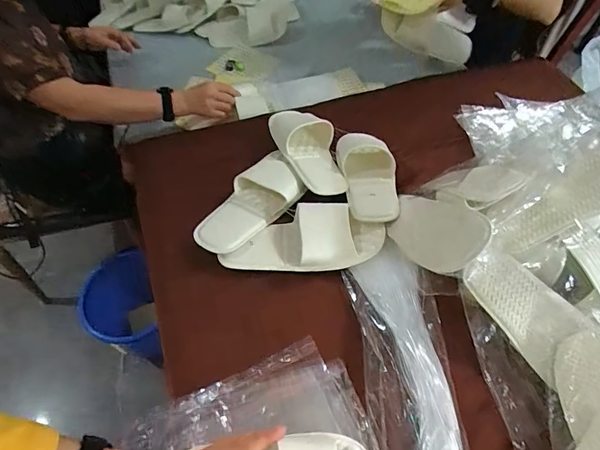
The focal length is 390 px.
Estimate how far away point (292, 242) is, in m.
0.627
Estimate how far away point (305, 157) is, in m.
0.722
